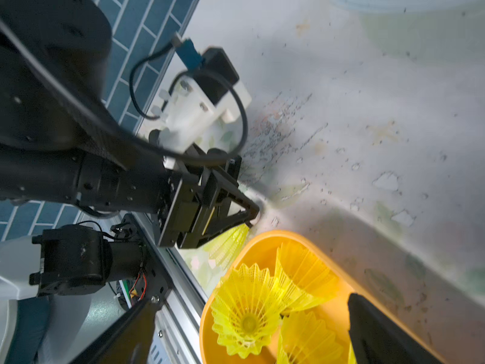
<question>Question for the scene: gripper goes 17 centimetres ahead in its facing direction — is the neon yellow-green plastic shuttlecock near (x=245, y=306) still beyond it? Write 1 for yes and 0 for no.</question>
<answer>0</answer>
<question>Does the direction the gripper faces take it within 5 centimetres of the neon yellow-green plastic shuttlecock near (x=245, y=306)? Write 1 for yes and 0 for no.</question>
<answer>0</answer>
